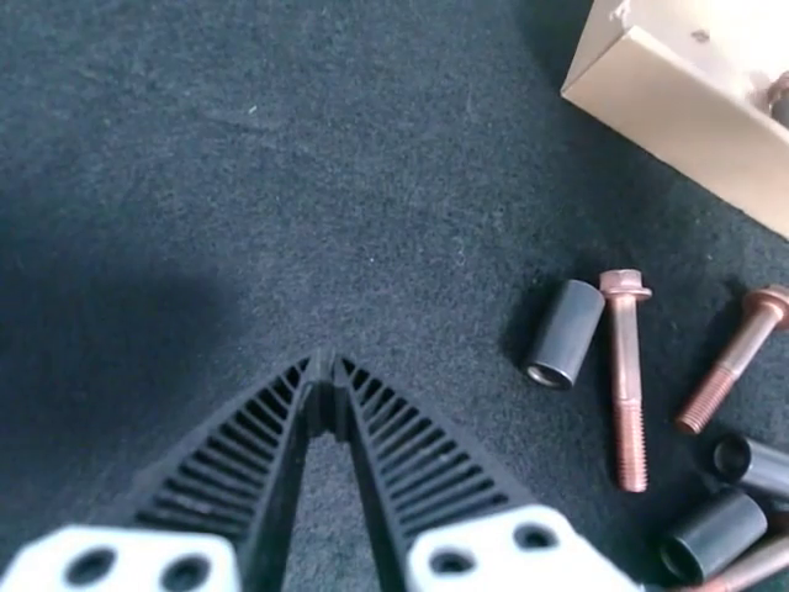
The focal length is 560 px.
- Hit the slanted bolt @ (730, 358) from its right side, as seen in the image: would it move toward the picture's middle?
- Yes
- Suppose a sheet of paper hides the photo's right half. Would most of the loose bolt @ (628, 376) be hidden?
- Yes
